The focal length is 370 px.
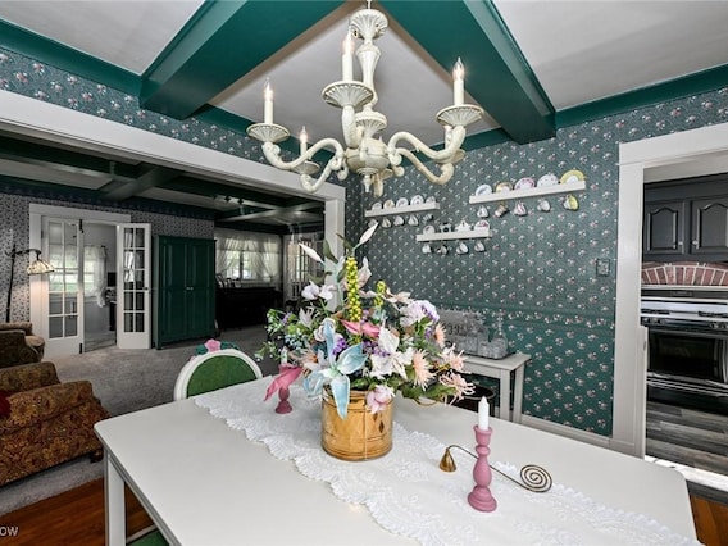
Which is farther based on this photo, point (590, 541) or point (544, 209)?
point (544, 209)

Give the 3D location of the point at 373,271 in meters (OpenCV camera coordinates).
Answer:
(0.10, -0.02, 3.83)

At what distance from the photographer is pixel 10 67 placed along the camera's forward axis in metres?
1.76

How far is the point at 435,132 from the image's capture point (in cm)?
298

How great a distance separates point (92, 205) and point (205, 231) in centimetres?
183

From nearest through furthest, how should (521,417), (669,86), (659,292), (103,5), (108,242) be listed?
(103,5)
(669,86)
(521,417)
(659,292)
(108,242)

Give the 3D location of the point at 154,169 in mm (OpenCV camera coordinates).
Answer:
(-2124, -1043, 3672)

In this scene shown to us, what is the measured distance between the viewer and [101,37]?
1.80 m

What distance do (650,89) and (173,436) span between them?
3.11m

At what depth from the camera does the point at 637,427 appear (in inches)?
94.1

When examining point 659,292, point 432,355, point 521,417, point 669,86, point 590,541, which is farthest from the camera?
point 659,292

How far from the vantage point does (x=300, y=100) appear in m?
2.42

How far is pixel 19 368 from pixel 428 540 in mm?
2841

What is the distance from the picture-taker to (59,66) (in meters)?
1.88

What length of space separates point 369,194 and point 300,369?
9.53 ft

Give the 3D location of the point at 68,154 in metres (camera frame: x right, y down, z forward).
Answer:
(-2.87, -1.15, 3.50)

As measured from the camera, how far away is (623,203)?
2.41 meters

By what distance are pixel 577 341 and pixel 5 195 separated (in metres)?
6.69

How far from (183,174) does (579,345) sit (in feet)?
14.2

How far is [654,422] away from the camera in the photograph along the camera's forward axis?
3195 millimetres

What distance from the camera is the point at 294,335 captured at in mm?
1109

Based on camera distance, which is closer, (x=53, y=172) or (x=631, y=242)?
(x=631, y=242)

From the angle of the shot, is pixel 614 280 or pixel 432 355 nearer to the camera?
pixel 432 355
